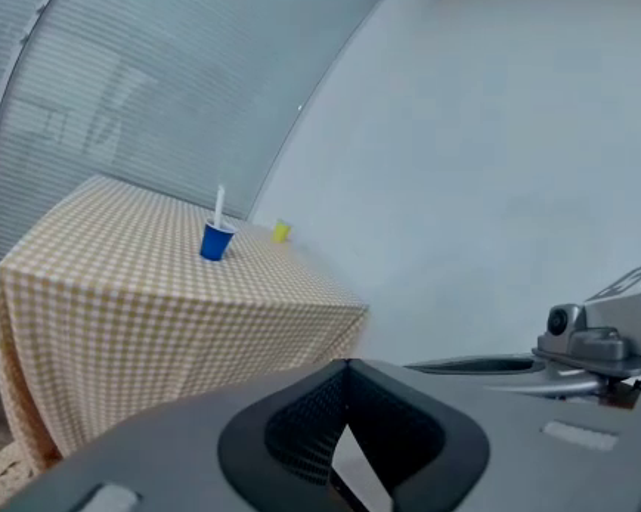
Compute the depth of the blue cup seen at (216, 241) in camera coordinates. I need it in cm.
Approx. 44.9 centimeters
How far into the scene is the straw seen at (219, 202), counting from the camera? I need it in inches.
Approx. 19.0 inches
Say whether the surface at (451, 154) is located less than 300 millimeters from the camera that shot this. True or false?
False
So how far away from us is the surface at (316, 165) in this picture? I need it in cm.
Approx. 91.8 centimeters
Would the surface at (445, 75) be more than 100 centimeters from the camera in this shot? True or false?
False
